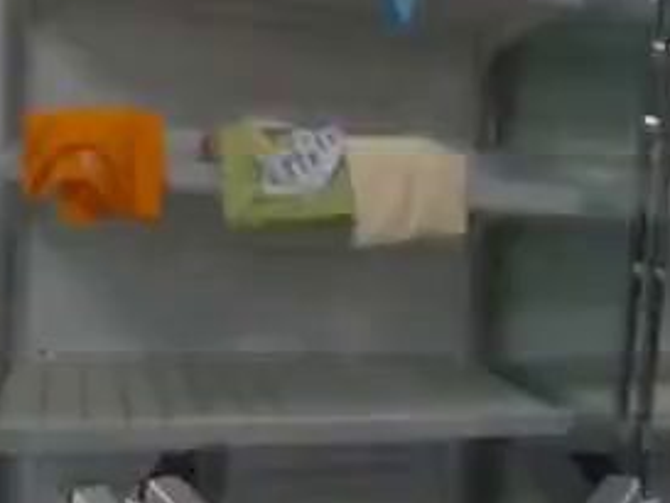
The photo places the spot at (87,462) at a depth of 1.43 meters.
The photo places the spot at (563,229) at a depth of 1.45 meters.
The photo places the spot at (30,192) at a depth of 1.05 meters.
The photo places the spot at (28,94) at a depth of 1.41 meters.
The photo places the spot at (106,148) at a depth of 1.07 meters.
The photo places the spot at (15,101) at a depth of 1.40 meters.
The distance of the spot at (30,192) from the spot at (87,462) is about 0.59 meters.
